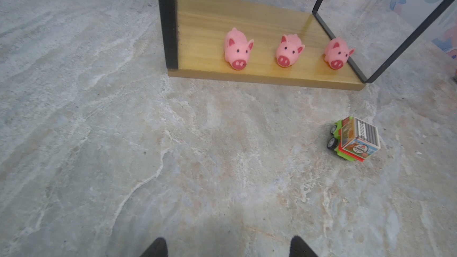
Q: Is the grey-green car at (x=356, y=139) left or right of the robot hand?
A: right
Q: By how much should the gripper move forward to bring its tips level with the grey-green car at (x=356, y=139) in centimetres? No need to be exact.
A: ~9 centimeters
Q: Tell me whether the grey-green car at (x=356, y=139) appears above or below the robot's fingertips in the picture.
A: above
